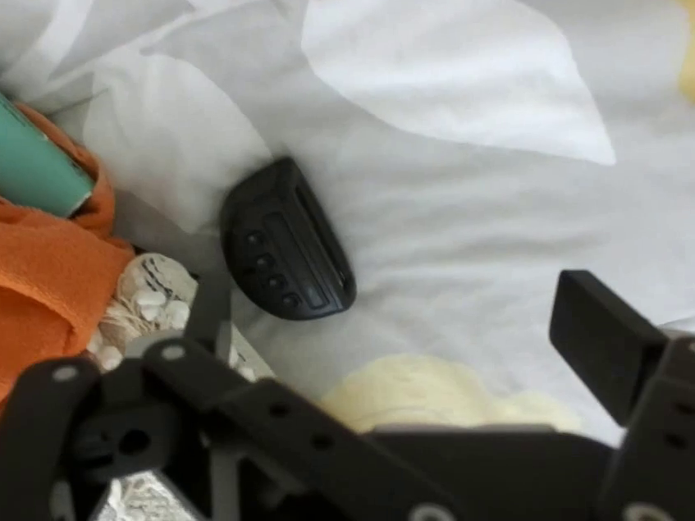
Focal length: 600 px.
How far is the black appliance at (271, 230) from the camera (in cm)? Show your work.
Actual size: about 9.5 cm
Edges: (245, 178), (315, 318)
Size in the image = sqrt((315 - 245)^2 + (318 - 178)^2) = 157 px
Distance from the camera = focal length * actual size / size in the image = 600 * 9.5 / 157 = 36.3 cm
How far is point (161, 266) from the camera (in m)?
0.314
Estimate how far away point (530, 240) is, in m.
0.387
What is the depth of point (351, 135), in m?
0.358
